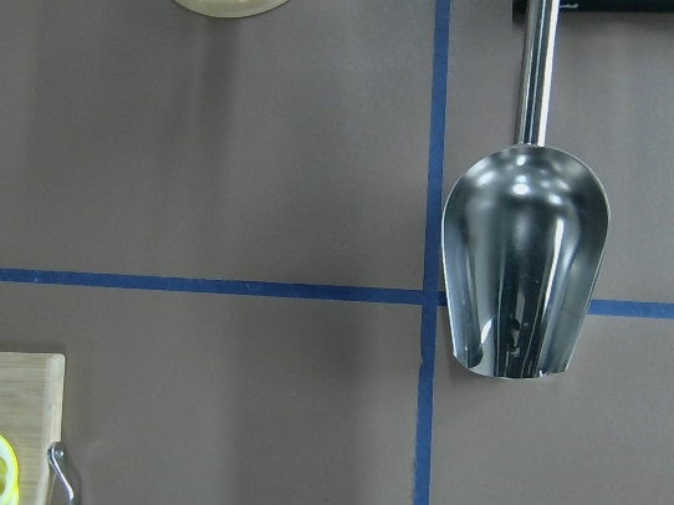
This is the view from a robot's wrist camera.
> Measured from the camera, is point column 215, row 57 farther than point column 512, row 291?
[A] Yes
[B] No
A
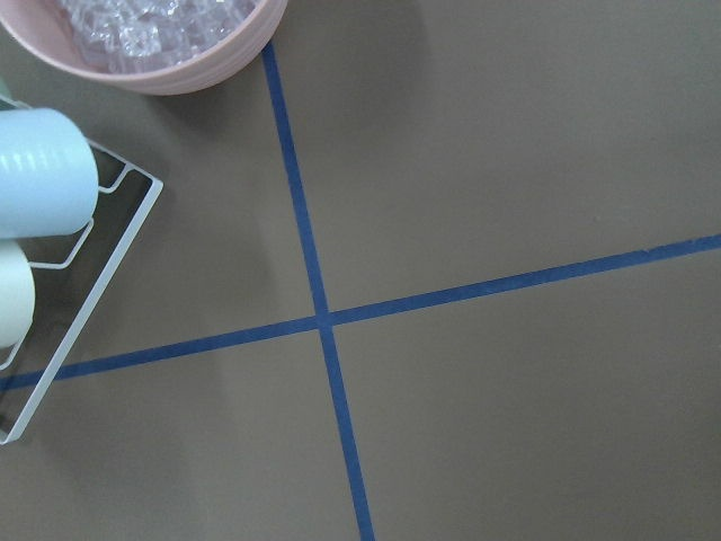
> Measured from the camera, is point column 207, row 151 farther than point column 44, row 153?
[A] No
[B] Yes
B
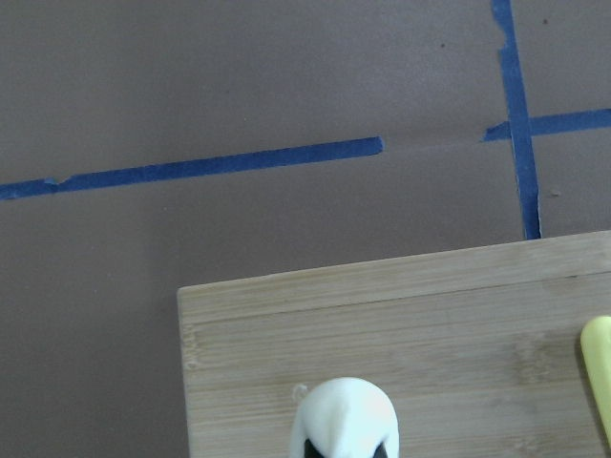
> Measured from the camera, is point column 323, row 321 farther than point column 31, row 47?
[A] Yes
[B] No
B
